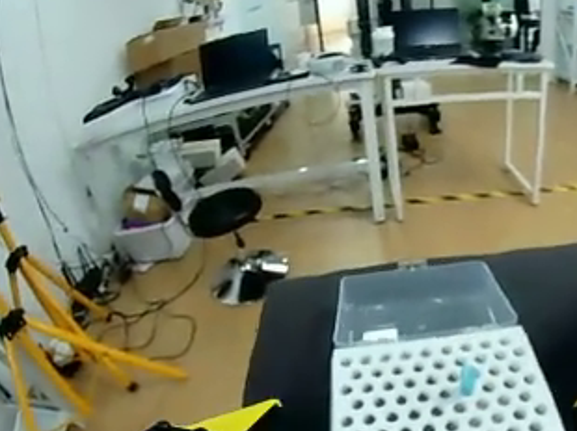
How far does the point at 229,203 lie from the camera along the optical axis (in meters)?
1.621

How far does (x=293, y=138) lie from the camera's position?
3.386 m

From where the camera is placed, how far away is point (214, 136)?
3002 millimetres

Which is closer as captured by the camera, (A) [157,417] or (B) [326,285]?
(B) [326,285]

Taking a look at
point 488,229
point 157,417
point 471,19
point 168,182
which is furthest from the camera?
point 471,19

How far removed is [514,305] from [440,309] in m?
0.077

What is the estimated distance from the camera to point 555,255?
1.158ft

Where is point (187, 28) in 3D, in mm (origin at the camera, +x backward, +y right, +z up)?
(-3025, -967, 1548)

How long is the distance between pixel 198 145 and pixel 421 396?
8.786 feet

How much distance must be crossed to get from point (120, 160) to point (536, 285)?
8.461 ft

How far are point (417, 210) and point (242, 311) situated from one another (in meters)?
0.994

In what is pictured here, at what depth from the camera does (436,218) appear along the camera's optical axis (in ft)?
6.007

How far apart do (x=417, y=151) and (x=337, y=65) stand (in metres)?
1.263

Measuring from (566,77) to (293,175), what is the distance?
3.668 m

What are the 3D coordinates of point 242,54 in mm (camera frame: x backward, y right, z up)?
(-1803, -266, 764)

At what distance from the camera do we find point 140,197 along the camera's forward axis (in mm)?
1967

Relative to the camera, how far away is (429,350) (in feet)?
0.747

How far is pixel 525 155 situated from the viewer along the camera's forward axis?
2.229 meters

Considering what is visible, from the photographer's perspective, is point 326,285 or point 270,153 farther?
point 270,153

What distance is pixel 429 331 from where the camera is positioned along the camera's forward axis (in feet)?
0.970

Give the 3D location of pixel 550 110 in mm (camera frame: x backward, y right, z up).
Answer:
(-2935, 2271, 1046)

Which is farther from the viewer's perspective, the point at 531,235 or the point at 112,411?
the point at 531,235

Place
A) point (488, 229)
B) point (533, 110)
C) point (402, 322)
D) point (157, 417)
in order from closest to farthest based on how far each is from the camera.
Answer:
point (402, 322)
point (157, 417)
point (488, 229)
point (533, 110)
